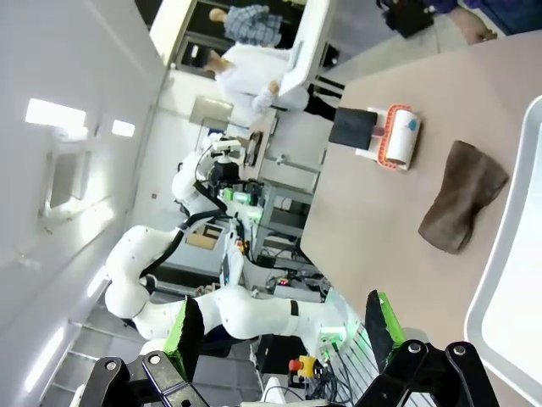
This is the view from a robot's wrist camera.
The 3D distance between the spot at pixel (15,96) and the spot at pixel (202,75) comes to 14.9 feet.
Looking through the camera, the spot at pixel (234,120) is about 19.3 feet away.
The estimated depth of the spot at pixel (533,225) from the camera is 1.0 feet.
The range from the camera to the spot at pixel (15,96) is 4.5 feet.
